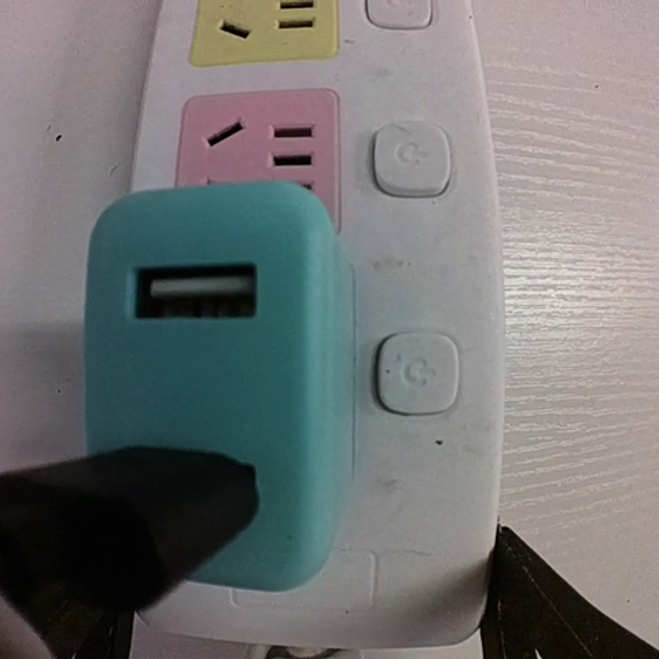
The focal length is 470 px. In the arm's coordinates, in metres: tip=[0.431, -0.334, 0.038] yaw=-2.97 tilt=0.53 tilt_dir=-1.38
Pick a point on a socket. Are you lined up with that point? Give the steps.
Socket: pixel (235, 30)
Going straight down, the gripper lands at: (305, 562)
Error right in the image: about -0.017 m
Error up in the image: about 0.121 m
Image right, in the arm's axes = (cos(yaw), sin(yaw)) = (cos(-2.97), sin(-2.97)) = (-0.985, -0.171)
Image up, in the arm's axes = (-sin(yaw), cos(yaw)) = (0.171, -0.985)
Move = error right * image right + error up * image up = -0.017 * (-0.985, -0.171) + 0.121 * (0.171, -0.985) = (0.037, -0.116) m
Goal = tip + move = (0.431, -0.334) + (0.037, -0.116) = (0.468, -0.450) m
Distance to move = sqrt(0.037^2 + (-0.116)^2) = 0.122 m
Lined up (within 0.02 m)? 0.122 >= 0.02, so no
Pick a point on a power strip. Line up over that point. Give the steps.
Power strip: pixel (352, 102)
Going straight down, the gripper lands at: (305, 562)
Error right in the image: about 0.010 m
Error up in the image: about 0.099 m
Image right, in the arm's axes = (cos(yaw), sin(yaw)) = (cos(-2.97), sin(-2.97)) = (-0.985, -0.171)
Image up, in the arm's axes = (-sin(yaw), cos(yaw)) = (0.171, -0.985)
Move = error right * image right + error up * image up = 0.010 * (-0.985, -0.171) + 0.099 * (0.171, -0.985) = (0.007, -0.099) m
Goal = tip + move = (0.431, -0.334) + (0.007, -0.099) = (0.438, -0.433) m
Distance to move = sqrt(0.007^2 + (-0.099)^2) = 0.099 m
Lined up before moving (within 0.02 m)? 0.099 >= 0.02, so no
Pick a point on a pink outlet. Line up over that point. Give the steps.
Pink outlet: pixel (254, 136)
Going straight down, the gripper lands at: (305, 562)
Error right in the image: about -0.011 m
Error up in the image: about 0.091 m
Image right, in the arm's axes = (cos(yaw), sin(yaw)) = (cos(-2.97), sin(-2.97)) = (-0.985, -0.171)
Image up, in the arm's axes = (-sin(yaw), cos(yaw)) = (0.171, -0.985)
Move = error right * image right + error up * image up = -0.011 * (-0.985, -0.171) + 0.091 * (0.171, -0.985) = (0.026, -0.088) m
Goal = tip + move = (0.431, -0.334) + (0.026, -0.088) = (0.457, -0.422) m
Distance to move = sqrt(0.026^2 + (-0.088)^2) = 0.092 m
Lined up before moving (within 0.02 m)? 0.092 >= 0.02, so no
